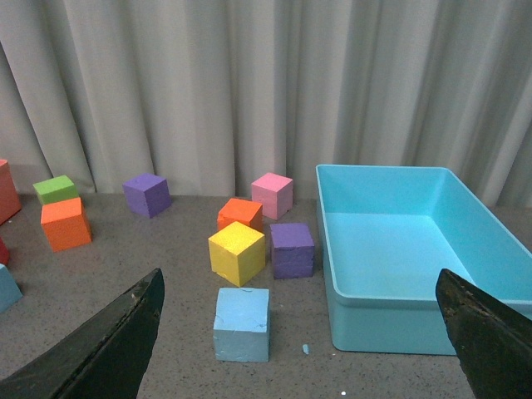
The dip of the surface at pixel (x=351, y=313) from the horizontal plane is 84 degrees.
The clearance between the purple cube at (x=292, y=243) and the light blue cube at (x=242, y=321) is 77 millimeters.
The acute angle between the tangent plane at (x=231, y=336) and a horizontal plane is 89 degrees.
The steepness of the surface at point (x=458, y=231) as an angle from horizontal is 88 degrees.
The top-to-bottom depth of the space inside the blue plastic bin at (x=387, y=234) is 98 millimeters.
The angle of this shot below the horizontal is 30 degrees.
